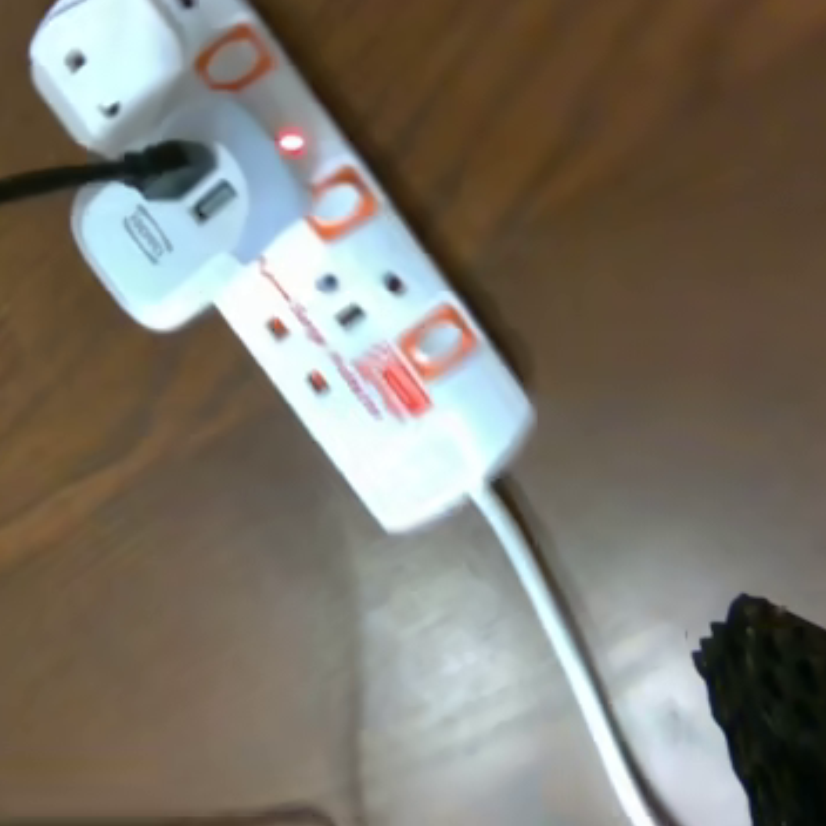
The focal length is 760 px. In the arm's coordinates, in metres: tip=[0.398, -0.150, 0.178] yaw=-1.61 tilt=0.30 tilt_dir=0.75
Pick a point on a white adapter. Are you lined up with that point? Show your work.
White adapter: at (149, 238)
Spot straight below the gripper: (415, 413)
Gap right in the image ≈ -0.074 m
Gap up in the image ≈ 0.055 m
Image right, in the arm's axes = (cos(yaw), sin(yaw)) = (cos(-1.61), sin(-1.61)) = (-0.039, -0.999)
Image up, in the arm's axes = (-sin(yaw), cos(yaw)) = (0.999, -0.039)
Move = gap right * image right + gap up * image up = -0.074 * (-0.039, -0.999) + 0.055 * (0.999, -0.039) = (0.058, 0.072) m
Goal = tip + move = (0.398, -0.150) + (0.058, 0.072) = (0.456, -0.078) m
Distance to move = sqrt(0.058^2 + 0.072^2) = 0.092 m
Lined up (within 0.02 m)? 0.092 >= 0.02, so no
